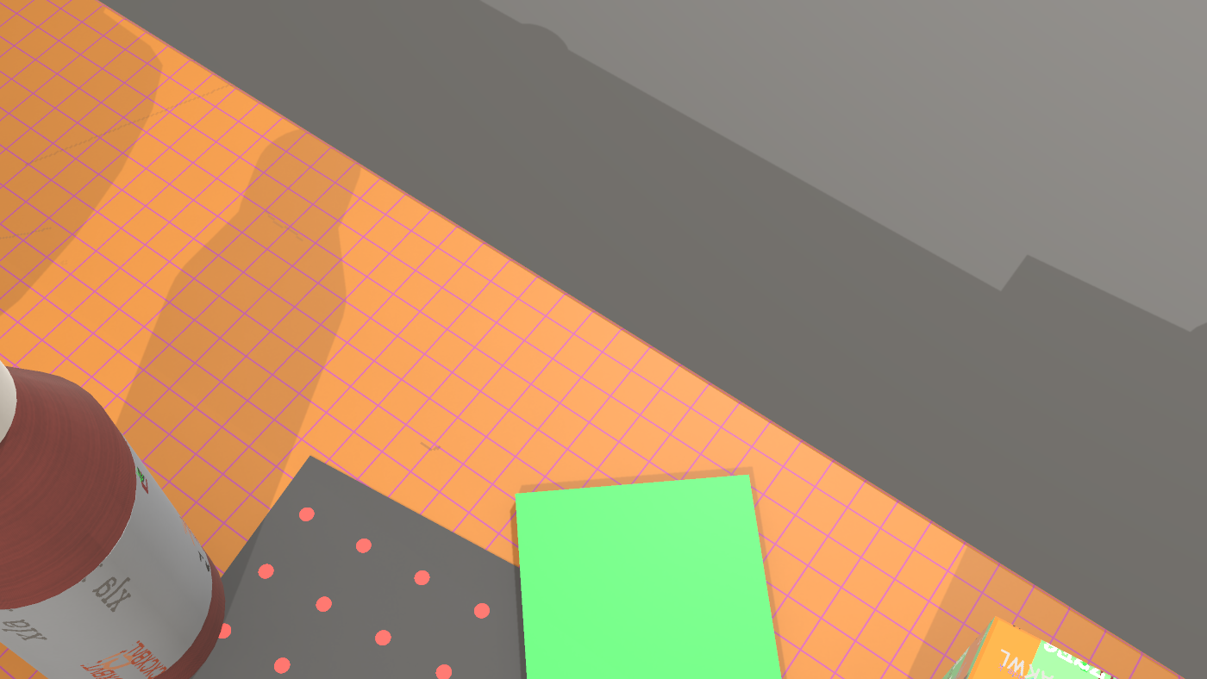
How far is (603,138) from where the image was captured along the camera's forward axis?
85.7 cm

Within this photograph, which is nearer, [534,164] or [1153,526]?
[1153,526]

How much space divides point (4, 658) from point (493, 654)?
0.13 m

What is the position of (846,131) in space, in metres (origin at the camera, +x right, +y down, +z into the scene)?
(0.130, -0.111, 0.704)

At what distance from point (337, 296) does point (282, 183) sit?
5.0 centimetres

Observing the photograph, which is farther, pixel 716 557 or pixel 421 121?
pixel 421 121

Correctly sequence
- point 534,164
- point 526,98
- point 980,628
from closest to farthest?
1. point 980,628
2. point 526,98
3. point 534,164

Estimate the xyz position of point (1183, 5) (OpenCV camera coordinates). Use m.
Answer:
(0.230, -0.133, 0.523)

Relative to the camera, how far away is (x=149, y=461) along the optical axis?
0.39 meters

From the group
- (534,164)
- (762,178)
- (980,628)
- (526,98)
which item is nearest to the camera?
(980,628)

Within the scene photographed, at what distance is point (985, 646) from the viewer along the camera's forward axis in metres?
0.29

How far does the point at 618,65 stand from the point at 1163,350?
344 mm

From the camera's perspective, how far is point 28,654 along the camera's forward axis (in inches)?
12.29

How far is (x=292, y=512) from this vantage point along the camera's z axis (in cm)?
38.2

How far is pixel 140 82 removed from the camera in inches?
18.17

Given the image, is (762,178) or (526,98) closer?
(762,178)

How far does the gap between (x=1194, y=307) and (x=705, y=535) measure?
0.38m

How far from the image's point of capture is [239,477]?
1.271 feet

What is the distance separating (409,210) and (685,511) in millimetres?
139

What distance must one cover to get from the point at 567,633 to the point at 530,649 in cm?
1.1

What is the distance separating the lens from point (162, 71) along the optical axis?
0.46 metres

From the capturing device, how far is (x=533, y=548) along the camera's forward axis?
37.2cm

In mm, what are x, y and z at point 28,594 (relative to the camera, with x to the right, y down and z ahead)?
(-121, 54, 277)
